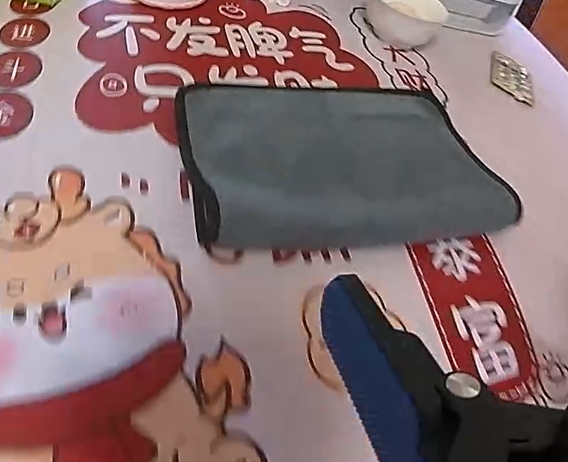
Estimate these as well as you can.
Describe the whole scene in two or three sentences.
A grey cloth with a dark border lies on a table covering printed with cartoon figures and Chinese characters on red shapes. A white bowl, a clear container and a small packet sit near the far side. Part of a blue and black gripper reaches in from the lower right.
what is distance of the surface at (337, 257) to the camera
~0.374 metres.
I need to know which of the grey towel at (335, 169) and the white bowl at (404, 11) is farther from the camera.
The white bowl.
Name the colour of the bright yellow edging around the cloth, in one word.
Black
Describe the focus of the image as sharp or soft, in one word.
Soft
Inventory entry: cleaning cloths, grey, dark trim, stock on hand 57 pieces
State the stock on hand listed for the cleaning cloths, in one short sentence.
The stock on hand is 57 pieces.
